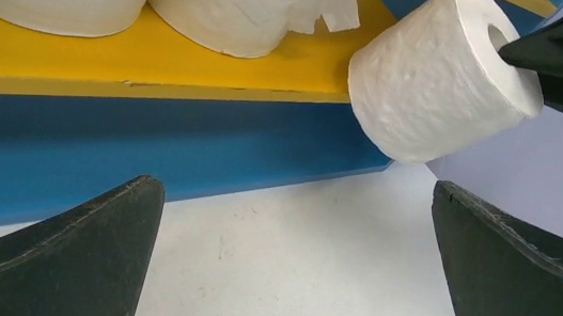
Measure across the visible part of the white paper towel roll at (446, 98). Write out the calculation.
True size ~ 10.1 cm
Opposite edges: (408, 15), (468, 144)
Size in pixels = sqrt((468 - 408)**2 + (144 - 15)**2) = 142 px
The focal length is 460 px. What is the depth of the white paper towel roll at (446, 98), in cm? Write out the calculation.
Depth = focal length * true size / size in pixels = 460 * 10.1 / 142 = 32.7 cm
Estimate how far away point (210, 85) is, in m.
0.291
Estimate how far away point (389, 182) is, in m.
0.598
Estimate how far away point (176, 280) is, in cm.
35.0
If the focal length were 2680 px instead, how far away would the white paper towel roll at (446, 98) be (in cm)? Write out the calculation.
Depth = focal length * true size / size in pixels = 2680 * 10.1 / 142 = 190.6 cm
